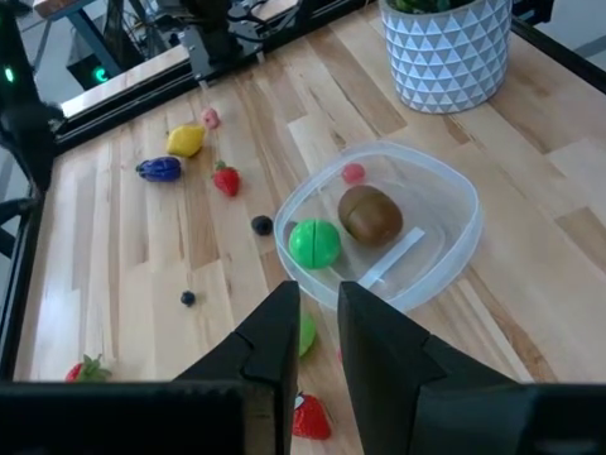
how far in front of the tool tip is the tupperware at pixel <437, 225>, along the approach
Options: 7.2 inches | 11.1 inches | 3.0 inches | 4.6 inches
11.1 inches
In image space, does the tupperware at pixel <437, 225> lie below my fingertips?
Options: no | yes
no
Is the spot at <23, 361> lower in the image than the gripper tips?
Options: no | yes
yes
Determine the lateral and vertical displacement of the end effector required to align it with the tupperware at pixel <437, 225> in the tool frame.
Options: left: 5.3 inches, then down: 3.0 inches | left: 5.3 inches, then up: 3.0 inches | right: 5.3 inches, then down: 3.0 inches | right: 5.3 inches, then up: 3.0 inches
right: 5.3 inches, then down: 3.0 inches
